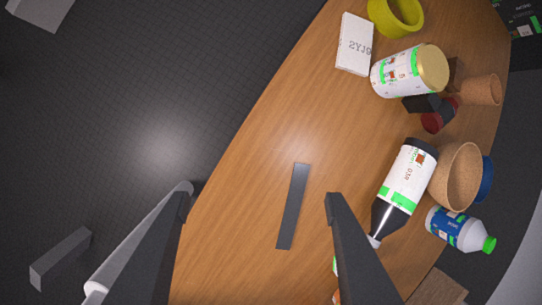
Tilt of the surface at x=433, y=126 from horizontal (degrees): 90
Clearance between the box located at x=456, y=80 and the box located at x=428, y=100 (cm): 9
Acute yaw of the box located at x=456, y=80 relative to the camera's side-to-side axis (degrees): 68
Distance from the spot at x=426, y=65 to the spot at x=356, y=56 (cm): 12
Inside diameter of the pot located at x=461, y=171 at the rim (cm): 12
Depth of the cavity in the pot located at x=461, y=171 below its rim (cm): 8
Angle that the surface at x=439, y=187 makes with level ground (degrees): 85
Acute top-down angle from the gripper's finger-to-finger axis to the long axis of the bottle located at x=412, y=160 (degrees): 60
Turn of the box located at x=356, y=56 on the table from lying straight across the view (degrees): 78
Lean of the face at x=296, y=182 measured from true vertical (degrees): 90
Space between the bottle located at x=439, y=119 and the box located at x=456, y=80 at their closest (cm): 1
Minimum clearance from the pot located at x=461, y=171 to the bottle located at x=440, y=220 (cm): 1
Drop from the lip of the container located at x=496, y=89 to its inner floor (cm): 10
